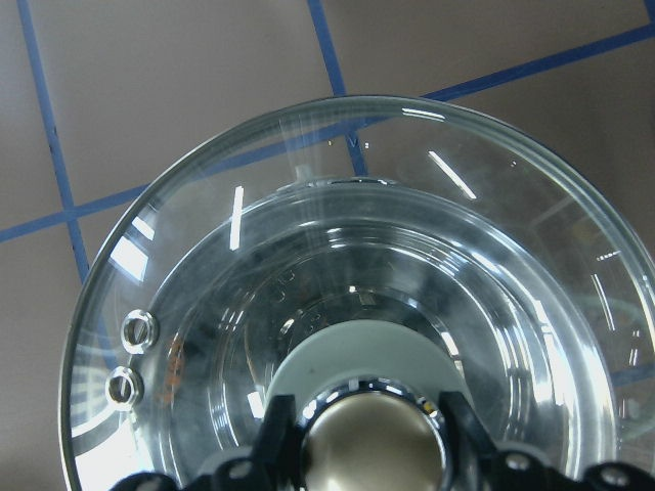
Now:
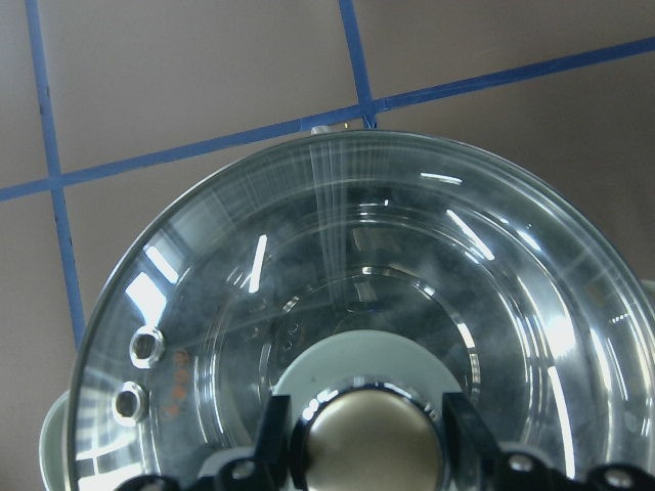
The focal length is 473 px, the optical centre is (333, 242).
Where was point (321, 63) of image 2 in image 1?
[303, 86]
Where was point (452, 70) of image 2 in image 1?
[426, 82]
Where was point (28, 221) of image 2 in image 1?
[48, 252]
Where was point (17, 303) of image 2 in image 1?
[46, 326]
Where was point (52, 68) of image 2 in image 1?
[57, 108]
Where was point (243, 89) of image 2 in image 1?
[232, 116]
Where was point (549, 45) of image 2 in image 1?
[516, 51]
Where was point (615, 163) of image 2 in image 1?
[585, 160]
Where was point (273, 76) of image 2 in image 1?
[259, 101]
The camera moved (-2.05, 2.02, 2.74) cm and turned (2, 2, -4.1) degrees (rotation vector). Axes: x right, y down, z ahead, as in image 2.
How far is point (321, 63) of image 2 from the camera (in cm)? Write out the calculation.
Same point in image 1: (303, 86)
Lens distortion: small
Without the rotation = (303, 86) rotated by (-2, -2, 4.1) degrees = (297, 101)
Disparity in y = 101 - 63 = 38 px
Pixels from centre = 101 - 242 = -141 px
Depth = (focal length * move down - pixels from centre * move ahead) / disparity = (473 * 2.02 - (-141) * 2.74) / 38 = (955.46 - (-386.34)) / 38 = 1341.8 / 38 = 35.3 cm
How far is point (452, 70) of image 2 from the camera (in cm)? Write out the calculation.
Same point in image 1: (426, 82)
Lens distortion: small
Without the rotation = (426, 82) rotated by (-2, -2, 4.1) degrees = (418, 107)
Disparity in y = 107 - 70 = 37 px
Pixels from centre = 107 - 242 = -135 px
Depth = (focal length * move down - pixels from centre * move ahead) / disparity = (473 * 2.02 - (-135) * 2.74) / 37 = (955.46 - (-369.9)) / 37 = 1325.36 / 37 = 35.8 cm
